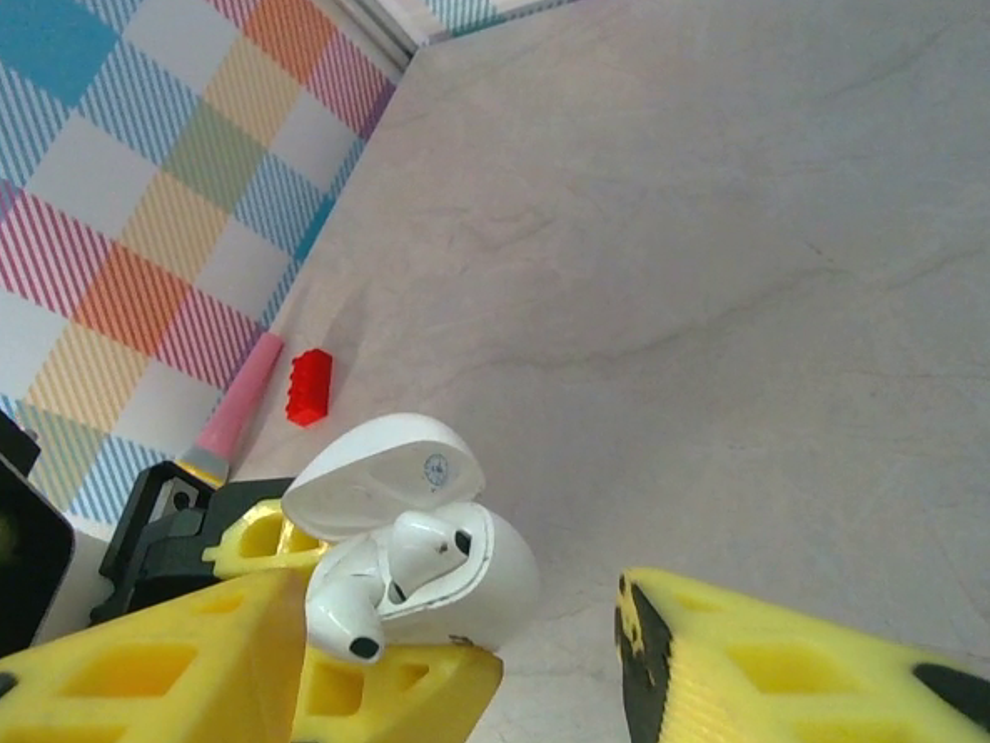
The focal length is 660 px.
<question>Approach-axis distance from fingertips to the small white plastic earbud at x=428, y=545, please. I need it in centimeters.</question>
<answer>2.2 centimetres</answer>
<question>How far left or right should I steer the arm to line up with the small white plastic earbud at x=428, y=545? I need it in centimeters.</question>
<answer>Left 0.5 centimetres</answer>
